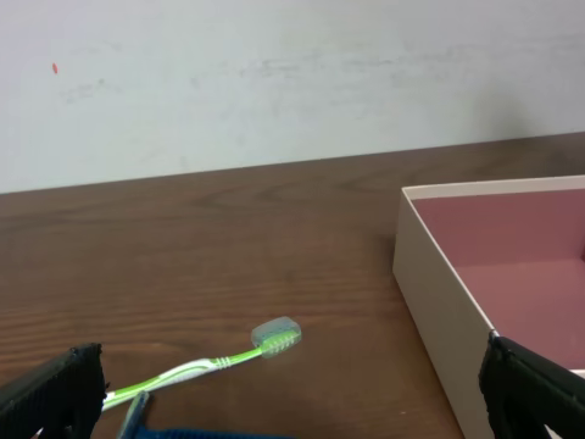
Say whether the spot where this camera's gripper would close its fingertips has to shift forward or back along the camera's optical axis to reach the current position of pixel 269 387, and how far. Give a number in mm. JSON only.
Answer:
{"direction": "forward", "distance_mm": 191}

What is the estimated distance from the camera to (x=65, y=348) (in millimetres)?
323

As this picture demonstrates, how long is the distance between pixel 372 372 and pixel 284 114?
40.8 cm

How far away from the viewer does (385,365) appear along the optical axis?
299 mm

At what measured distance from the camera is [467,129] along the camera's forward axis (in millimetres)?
655

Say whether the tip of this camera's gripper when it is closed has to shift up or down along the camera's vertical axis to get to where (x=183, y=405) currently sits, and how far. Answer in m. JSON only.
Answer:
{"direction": "down", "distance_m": 0.096}

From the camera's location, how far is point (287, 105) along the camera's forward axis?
0.585 metres

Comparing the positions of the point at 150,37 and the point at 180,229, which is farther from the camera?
the point at 150,37

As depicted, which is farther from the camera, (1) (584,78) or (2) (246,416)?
(1) (584,78)

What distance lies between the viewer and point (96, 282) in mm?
395

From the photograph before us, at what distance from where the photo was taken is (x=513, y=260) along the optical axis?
394 mm

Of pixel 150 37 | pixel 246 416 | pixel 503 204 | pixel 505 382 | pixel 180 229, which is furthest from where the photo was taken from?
pixel 150 37

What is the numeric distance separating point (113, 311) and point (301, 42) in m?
0.416

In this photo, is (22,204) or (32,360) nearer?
(32,360)

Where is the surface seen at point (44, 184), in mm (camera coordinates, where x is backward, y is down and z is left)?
(-586, -52, 374)

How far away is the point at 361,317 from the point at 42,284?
318mm

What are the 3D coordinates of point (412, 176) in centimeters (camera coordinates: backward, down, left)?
(-57.5, -6.3, -17.3)

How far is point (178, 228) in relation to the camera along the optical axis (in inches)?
18.74

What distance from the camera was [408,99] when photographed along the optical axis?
61.0cm

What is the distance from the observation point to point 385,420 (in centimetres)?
26.2

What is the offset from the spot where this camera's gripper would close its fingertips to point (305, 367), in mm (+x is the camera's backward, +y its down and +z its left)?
(-204, 78, -12)

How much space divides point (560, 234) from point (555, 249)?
0.018 m

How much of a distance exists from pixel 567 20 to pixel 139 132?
65.1 cm

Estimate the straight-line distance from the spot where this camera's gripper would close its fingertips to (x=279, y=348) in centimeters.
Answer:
22.6

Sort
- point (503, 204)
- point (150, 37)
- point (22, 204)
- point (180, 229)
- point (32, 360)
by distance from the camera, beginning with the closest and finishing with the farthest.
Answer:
1. point (32, 360)
2. point (503, 204)
3. point (180, 229)
4. point (150, 37)
5. point (22, 204)

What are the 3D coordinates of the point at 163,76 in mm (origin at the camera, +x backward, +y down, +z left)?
(-537, -196, 176)

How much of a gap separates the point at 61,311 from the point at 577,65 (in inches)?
30.96
